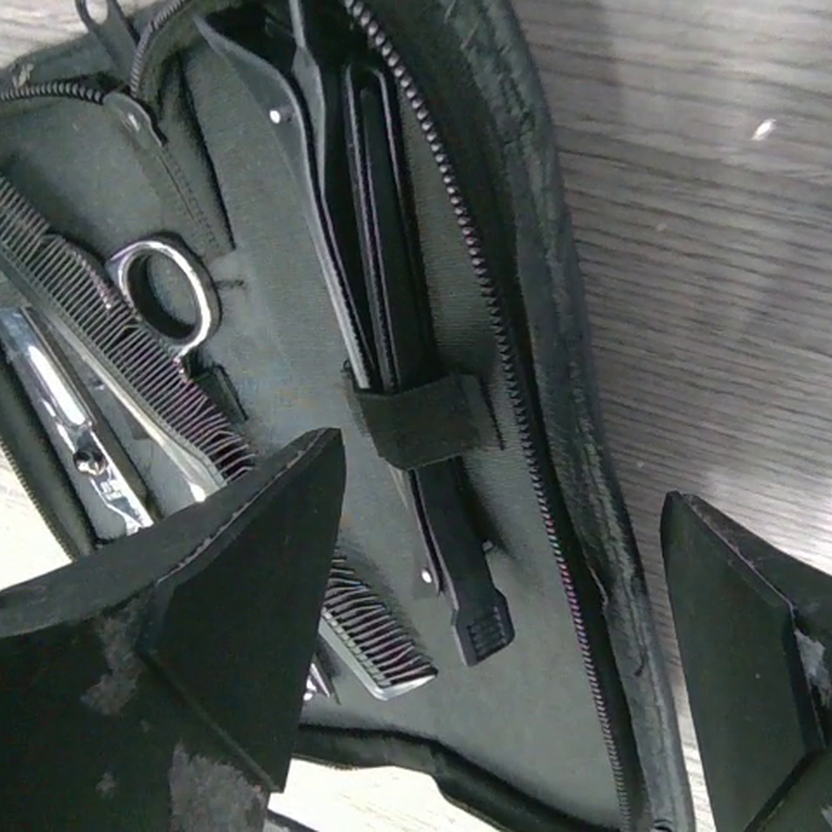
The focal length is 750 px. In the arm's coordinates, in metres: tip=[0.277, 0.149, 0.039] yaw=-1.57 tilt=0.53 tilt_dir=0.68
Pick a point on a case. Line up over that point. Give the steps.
Case: pixel (559, 435)
Where the gripper would land: (495, 502)
Gap right in the image ≈ 0.016 m
Gap up in the image ≈ 0.023 m
Image right, in the arm's axes = (cos(yaw), sin(yaw)) = (cos(-1.57), sin(-1.57)) = (0.001, -1.000)
Image up, in the arm's axes = (-sin(yaw), cos(yaw)) = (1.000, 0.001)
Move = gap right · image right + gap up · image up = 0.016 · (0.001, -1.000) + 0.023 · (1.000, 0.001) = (0.023, -0.016) m
Target = tip + move = (0.277, 0.149) + (0.023, -0.016) = (0.300, 0.133) m
Length of the move = √(0.023² + (-0.016)²) = 0.028 m
Lined up already (within 0.02 m)? 0.028 ≥ 0.02, so no
